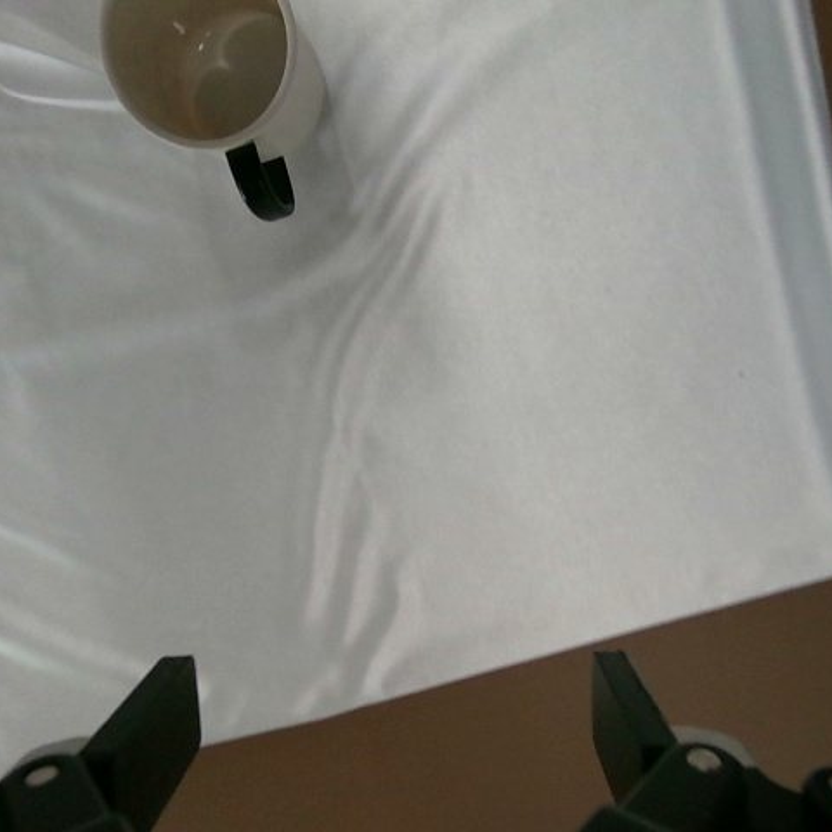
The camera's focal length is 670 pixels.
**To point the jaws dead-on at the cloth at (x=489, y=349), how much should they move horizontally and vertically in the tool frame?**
0.044 metres right; 0.073 metres up

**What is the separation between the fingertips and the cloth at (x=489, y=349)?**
0.279 metres

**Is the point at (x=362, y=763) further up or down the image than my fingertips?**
down

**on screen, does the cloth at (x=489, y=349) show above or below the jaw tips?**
above

